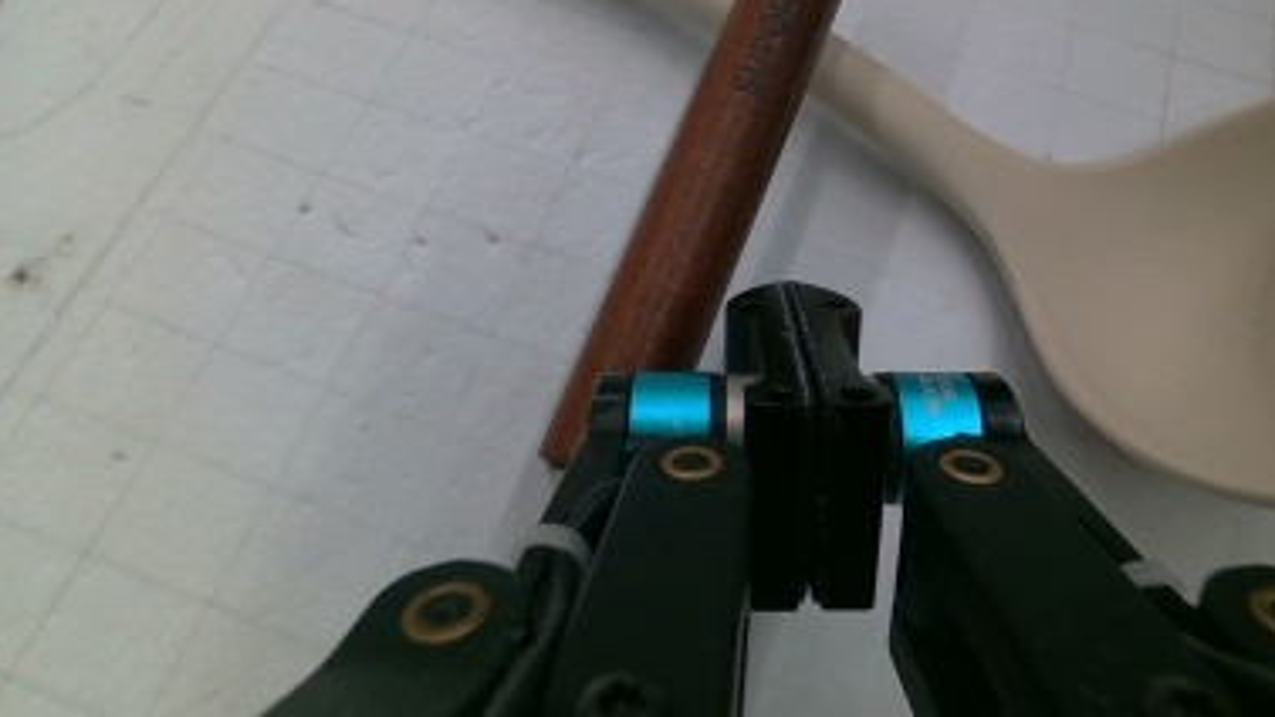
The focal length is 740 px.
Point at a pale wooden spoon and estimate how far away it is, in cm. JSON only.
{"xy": [1249, 312], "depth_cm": 13.9}
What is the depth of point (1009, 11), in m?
0.174
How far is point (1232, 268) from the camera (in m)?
0.142
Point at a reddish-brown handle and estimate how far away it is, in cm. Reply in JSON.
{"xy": [725, 160], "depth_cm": 11.8}
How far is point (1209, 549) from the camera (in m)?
0.131
